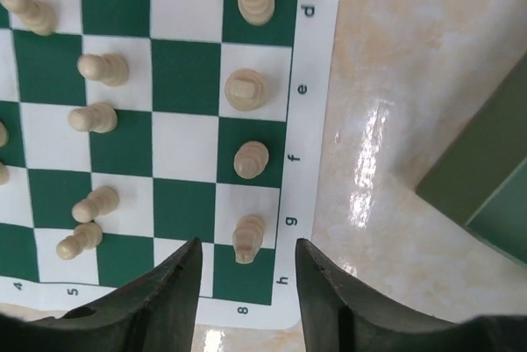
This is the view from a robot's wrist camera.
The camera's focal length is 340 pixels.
The board located at (182, 38): still ahead of the fingertips after they advance 0.15 m in the direction they face? Answer yes or no.
Answer: no
Determine the left-right offset of the board located at (182, 38) from the fingertips. (in m) Round it.
Answer: left by 0.03 m
